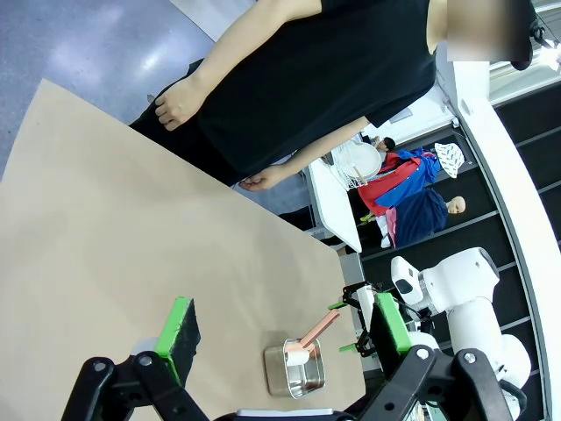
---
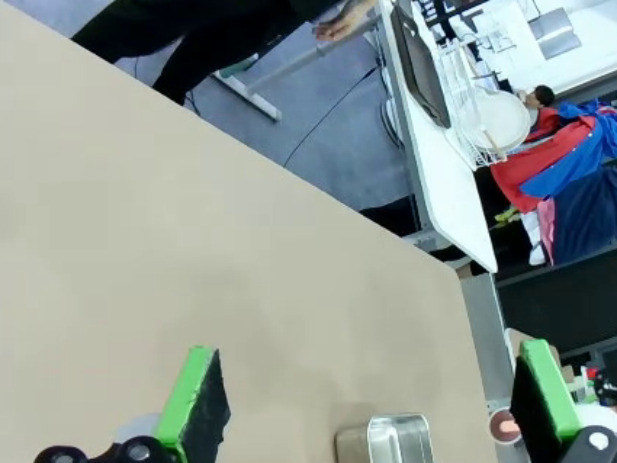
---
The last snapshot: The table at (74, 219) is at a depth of 0.43 m.
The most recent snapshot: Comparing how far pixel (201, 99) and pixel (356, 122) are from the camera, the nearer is pixel (201, 99).
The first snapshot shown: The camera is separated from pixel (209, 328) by 0.51 m.
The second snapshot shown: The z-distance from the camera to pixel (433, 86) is 1.63 m.
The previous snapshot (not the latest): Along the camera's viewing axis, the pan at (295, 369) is 0.67 m out.
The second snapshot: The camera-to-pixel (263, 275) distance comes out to 0.62 m.
